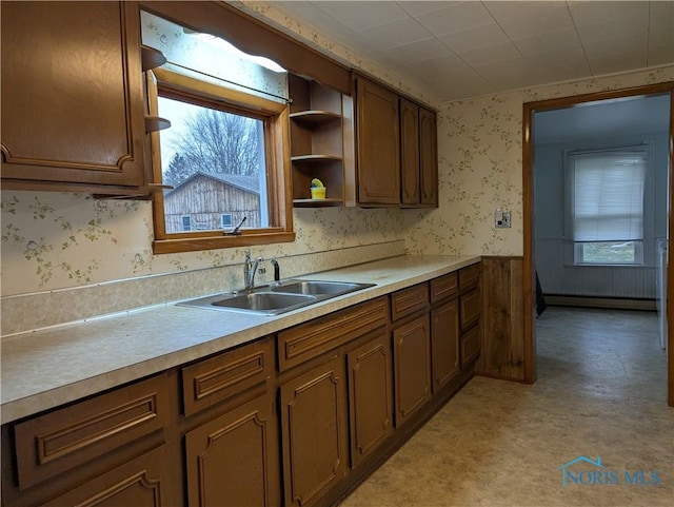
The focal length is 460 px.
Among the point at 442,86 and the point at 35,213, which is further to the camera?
the point at 442,86

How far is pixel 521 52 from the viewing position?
266 centimetres

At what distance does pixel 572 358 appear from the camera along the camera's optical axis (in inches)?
156

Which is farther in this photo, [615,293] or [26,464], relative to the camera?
[615,293]

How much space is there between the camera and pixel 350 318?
200 centimetres

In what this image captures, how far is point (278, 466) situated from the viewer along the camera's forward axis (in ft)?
5.34

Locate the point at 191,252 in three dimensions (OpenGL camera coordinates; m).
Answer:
(-0.66, 0.00, -2.08)

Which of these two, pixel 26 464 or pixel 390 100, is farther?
pixel 390 100

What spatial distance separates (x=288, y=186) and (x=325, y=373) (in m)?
1.18

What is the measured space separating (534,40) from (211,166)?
1867mm

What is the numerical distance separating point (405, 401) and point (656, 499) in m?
1.17

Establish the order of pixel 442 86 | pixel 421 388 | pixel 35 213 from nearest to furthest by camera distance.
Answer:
pixel 35 213 → pixel 421 388 → pixel 442 86

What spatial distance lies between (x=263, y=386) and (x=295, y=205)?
1338 millimetres

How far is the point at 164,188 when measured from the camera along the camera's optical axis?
5.59 feet

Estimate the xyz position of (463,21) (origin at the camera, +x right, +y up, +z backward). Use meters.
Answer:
(0.61, 1.12, -2.20)

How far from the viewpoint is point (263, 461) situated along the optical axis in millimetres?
1555

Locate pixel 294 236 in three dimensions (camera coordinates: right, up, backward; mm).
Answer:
(-250, 99, -2676)

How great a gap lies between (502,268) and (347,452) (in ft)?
6.98

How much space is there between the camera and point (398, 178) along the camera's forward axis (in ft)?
10.2

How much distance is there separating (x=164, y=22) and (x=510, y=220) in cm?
271

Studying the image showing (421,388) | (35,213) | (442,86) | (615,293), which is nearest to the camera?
(35,213)

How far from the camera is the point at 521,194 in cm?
348

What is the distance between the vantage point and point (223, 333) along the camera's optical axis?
4.60 feet
